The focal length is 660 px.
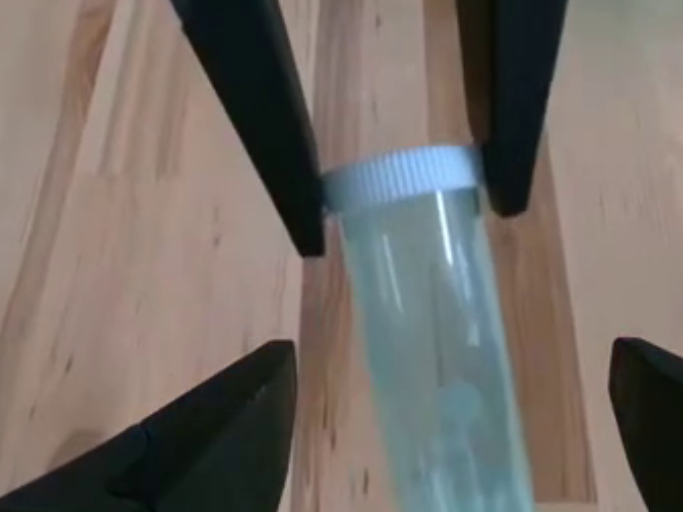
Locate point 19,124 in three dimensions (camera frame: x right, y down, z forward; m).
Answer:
(-0.120, -0.049, 0.256)

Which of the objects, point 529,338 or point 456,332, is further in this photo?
point 529,338

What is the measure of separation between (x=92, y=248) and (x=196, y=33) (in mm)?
156

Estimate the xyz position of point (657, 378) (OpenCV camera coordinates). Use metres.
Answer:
(0.043, 0.017, 0.085)

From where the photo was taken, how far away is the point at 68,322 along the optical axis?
21.7 centimetres

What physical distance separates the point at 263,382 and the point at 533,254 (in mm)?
144

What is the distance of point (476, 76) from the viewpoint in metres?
0.099

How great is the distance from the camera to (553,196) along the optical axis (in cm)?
22.0

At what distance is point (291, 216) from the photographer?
10.6cm

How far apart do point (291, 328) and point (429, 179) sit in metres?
0.121

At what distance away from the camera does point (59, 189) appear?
24.1 centimetres

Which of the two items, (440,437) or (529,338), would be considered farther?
(529,338)

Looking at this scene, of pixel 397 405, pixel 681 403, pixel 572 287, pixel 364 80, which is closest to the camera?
pixel 681 403

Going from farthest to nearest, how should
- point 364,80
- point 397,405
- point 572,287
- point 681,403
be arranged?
point 364,80 → point 572,287 → point 397,405 → point 681,403

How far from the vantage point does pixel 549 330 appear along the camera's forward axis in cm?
19.9

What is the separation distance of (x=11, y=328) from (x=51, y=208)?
0.044m

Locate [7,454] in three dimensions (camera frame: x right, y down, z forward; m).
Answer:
(-0.097, 0.058, 0.200)

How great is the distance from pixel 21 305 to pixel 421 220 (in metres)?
0.171

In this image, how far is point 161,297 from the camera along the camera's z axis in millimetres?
218

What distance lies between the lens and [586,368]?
0.633 feet

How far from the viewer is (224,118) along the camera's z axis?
0.249 metres

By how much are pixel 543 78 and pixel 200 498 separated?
0.232 ft
